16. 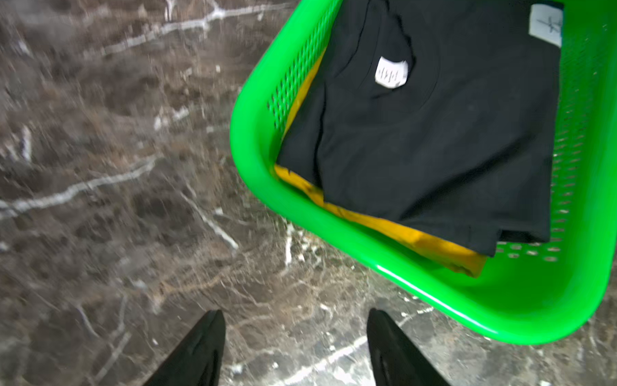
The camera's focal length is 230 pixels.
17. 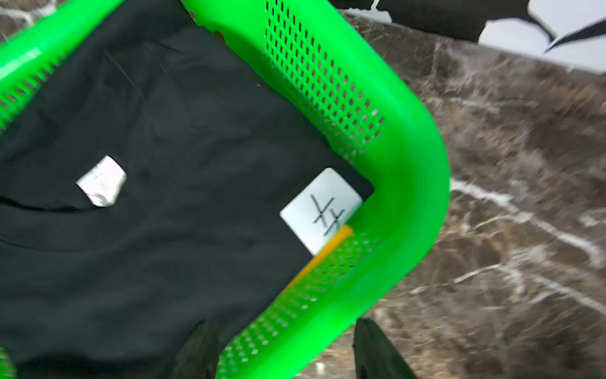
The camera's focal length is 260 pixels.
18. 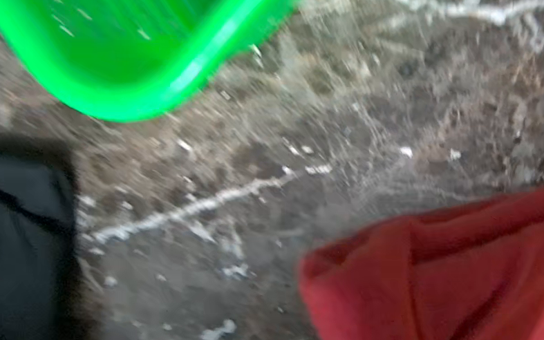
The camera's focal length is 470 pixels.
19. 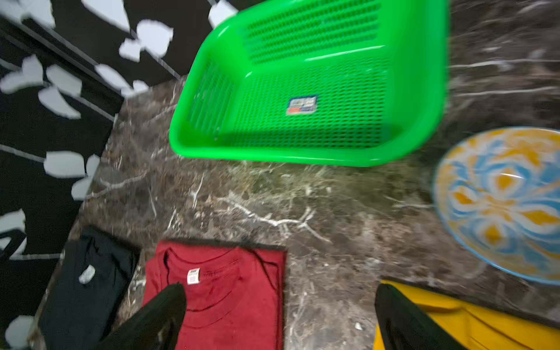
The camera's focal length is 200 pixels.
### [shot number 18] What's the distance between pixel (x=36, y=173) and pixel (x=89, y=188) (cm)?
About 3.4 cm.

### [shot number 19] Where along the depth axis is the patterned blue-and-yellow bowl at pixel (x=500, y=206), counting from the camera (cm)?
About 19.7 cm.

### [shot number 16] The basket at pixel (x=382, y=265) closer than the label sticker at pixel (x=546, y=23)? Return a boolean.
true

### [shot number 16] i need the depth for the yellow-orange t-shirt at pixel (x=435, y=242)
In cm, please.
20.5 cm, roughly.

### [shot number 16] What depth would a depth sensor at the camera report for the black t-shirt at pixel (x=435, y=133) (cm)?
Its depth is about 21.4 cm.

